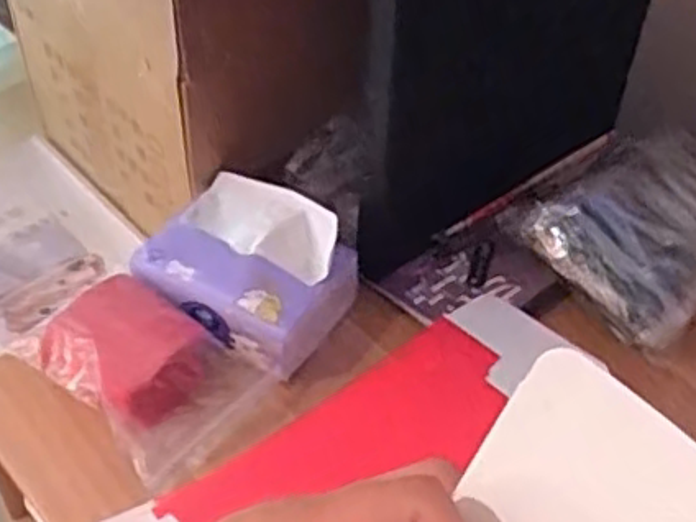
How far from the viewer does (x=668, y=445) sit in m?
0.212

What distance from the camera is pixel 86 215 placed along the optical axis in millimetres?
845

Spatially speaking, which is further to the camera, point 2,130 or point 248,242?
point 2,130

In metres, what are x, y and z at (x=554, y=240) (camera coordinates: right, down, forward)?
(0.154, -0.015, 0.693)

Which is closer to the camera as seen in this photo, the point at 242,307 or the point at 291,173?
the point at 242,307

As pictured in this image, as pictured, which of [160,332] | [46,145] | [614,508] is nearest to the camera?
[614,508]

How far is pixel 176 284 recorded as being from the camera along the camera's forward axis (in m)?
0.652

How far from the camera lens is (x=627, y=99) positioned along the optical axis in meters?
0.818

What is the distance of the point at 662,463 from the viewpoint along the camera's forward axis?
213mm

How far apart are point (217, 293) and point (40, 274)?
0.237m

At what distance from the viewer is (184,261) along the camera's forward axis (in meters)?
0.662

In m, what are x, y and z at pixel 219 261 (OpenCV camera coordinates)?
(-0.090, 0.001, 0.657)

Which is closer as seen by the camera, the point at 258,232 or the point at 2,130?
the point at 258,232

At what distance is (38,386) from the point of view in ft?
2.198

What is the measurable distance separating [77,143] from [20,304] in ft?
0.509

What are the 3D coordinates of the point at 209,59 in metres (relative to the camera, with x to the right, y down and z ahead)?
(-0.093, -0.135, 0.632)

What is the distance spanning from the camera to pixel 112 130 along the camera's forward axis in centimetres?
76.0

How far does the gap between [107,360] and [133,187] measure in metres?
0.224

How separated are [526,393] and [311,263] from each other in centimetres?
44.1

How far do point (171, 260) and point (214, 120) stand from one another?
0.363ft

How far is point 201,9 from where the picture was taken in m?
0.615

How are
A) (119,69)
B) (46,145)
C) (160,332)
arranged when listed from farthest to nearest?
(46,145) → (119,69) → (160,332)

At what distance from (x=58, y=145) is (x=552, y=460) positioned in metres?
0.729
